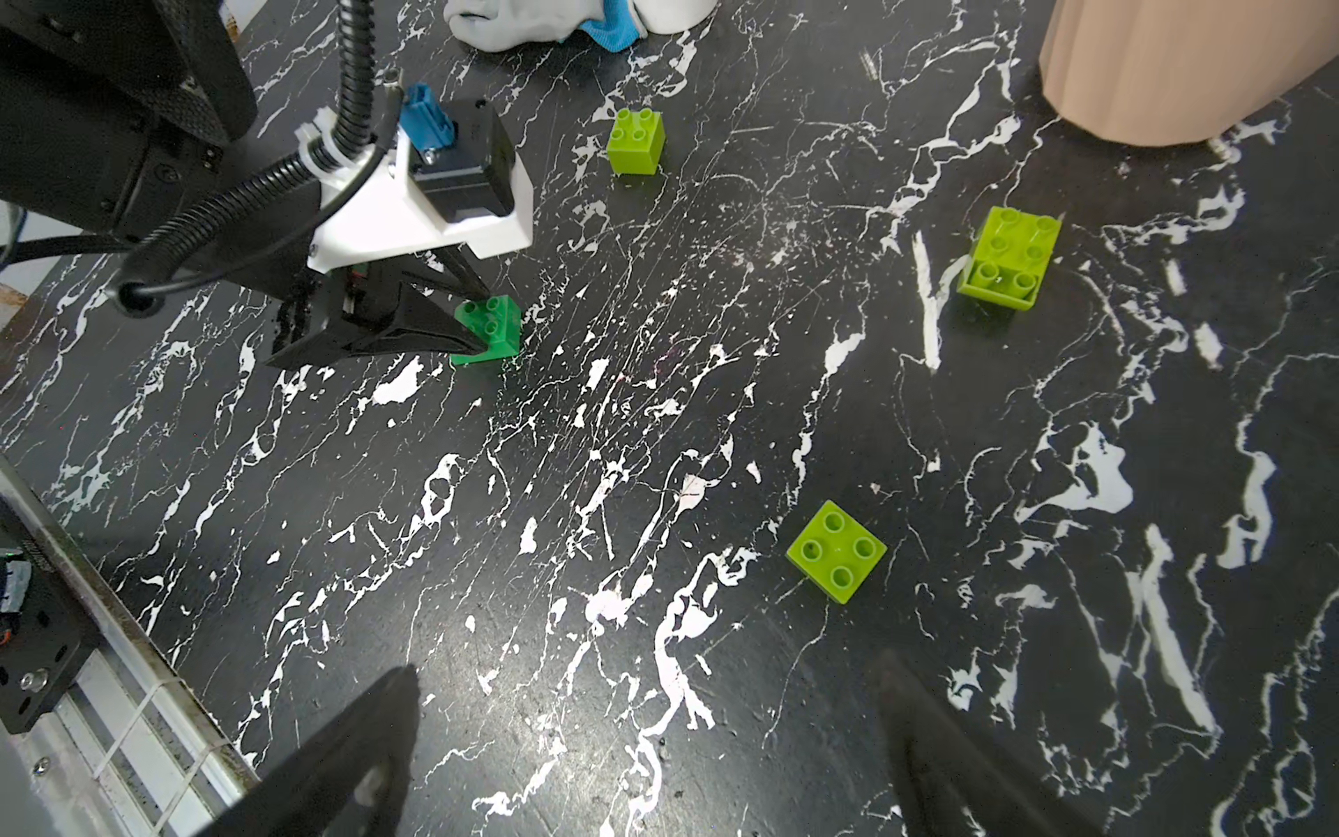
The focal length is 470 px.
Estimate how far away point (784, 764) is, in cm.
21.3
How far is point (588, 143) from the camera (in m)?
0.355
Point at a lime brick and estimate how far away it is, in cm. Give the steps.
Position in the image: (837, 551)
Edges: (813, 580), (859, 523)
Span in pixels = √((859 − 813)² + (580 − 523)²) = 73 px
Real span ≈ 3.2 cm
Depth = focal length × real span / span in pixels = 470 × 3.2 / 73 = 20.6 cm
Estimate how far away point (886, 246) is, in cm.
27.4
